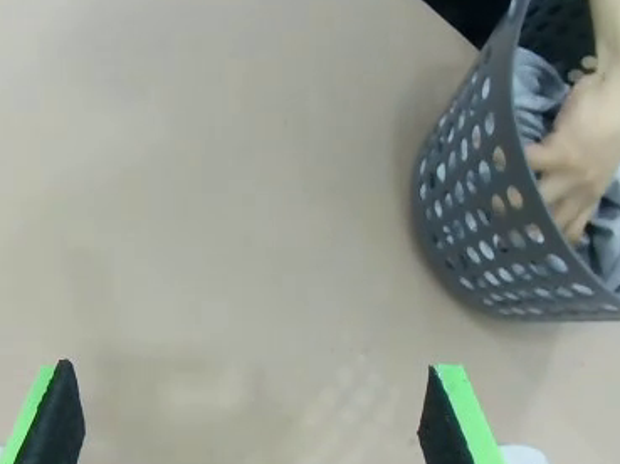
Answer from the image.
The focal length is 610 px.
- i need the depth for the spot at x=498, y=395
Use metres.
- Approximately 0.485 m
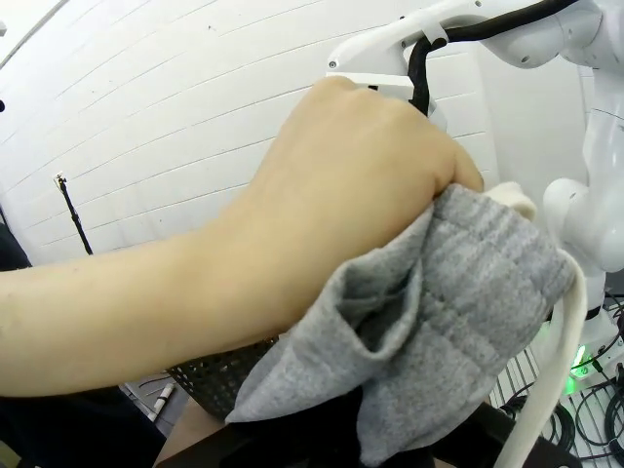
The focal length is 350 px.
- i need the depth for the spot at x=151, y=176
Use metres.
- Approximately 1.873 m
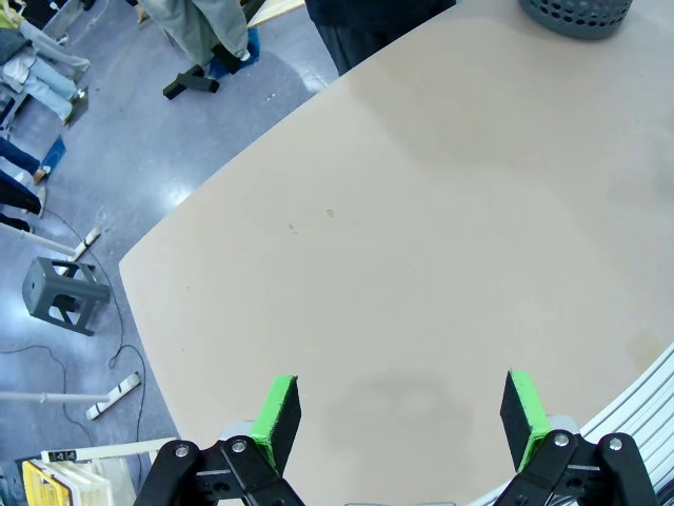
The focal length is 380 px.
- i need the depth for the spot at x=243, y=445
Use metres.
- Approximately 0.091 m
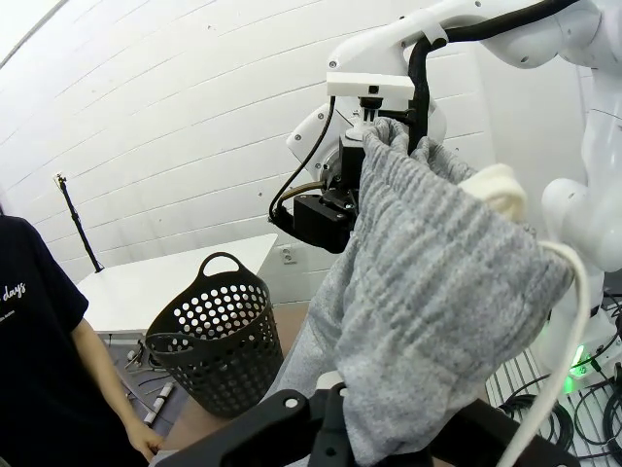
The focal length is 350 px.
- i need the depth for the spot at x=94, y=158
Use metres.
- Approximately 1.887 m
